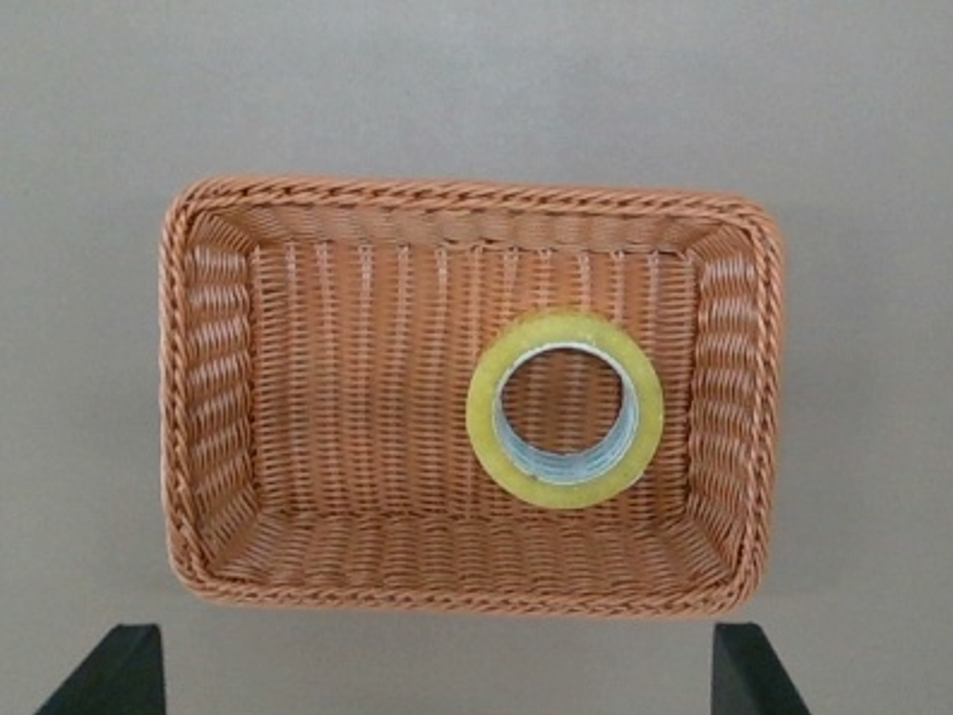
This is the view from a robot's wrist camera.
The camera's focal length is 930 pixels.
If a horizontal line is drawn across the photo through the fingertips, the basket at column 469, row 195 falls above it.
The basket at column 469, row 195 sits 36.2 centimeters from the gripper's fingertips.
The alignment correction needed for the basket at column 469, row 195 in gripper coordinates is 0.7 centimeters left and 8.5 centimeters up.
